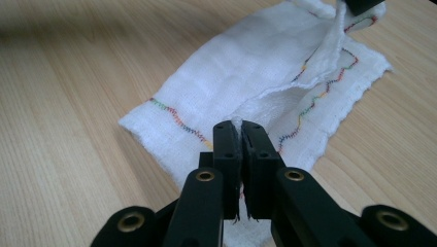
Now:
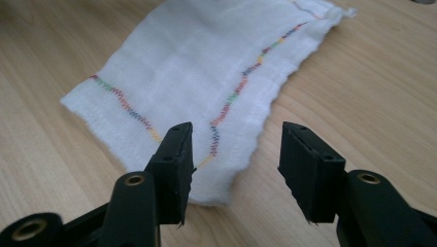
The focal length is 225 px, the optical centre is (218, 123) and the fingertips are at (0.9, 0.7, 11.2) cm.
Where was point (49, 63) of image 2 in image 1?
[107, 85]
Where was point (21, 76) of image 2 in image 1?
[80, 96]
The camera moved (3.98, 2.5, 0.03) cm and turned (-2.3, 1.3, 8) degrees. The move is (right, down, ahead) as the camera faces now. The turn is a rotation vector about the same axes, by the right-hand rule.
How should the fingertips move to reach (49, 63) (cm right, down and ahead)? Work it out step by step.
In image 1: (107, 85)
Lens distortion: small
Corrected for the turn = (107, 85) rotated by (2.3, -1.3, -8) degrees = (95, 92)
Disparity in x = 95 - 49 = 46 px
Pixels from centre = 95 - 218 = -123 px
Depth = (focal length * move right - pixels from centre * move ahead) / disparity = (225 * 3.98 - (-123) * 0.03) / 46 = (895.5 - (-3.69)) / 46 = 899.19 / 46 = 19.5 cm
Right of the camera = (x - centre x) * depth / focal length = (49 - 218) * 19.5 / 225 = -14.6 cm
Down from the camera = (y - centre y) * depth / focal length = (63 - 123) * 19.5 / 225 = -5.2 cm
From the fingertips = (right, down, depth) - fingertips = (-14.6, -5.2, 19.5) - (0.9, 0.7, 11.2) = (-15.5, -5.9, 8.3) cm
Between the fingers? no
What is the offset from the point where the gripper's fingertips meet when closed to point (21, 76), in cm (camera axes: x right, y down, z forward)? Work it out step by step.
In image 1: (80, 96)
Lens distortion: small
Corrected for the turn = (80, 96) rotated by (2.3, -1.3, -8) degrees = (69, 107)
Disparity in x = 69 - 21 = 48 px
Pixels from centre = 69 - 218 = -149 px
Depth = (focal length * move right - pixels from centre * move ahead) / disparity = (225 * 3.98 - (-149) * 0.03) / 48 = (895.5 - (-4.47)) / 48 = 899.97 / 48 = 18.7 cm
Right of the camera ~ -16.6 cm
Down from the camera ~ -3.9 cm
From the fingertips = (right, down, depth) - fingertips = (-16.6, -3.9, 18.7) - (0.9, 0.7, 11.2) = (-17.5, -4.6, 7.5) cm
Between the fingers? no
